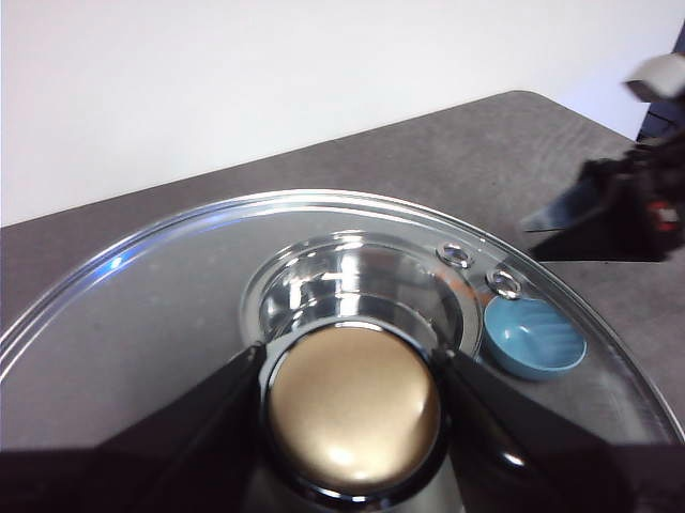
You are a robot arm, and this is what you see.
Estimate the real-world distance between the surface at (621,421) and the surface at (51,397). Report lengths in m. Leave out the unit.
0.198

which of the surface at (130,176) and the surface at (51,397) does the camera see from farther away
surface at (130,176)

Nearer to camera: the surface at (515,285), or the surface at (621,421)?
surface at (621,421)

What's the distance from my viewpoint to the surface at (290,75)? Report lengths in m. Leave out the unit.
0.882

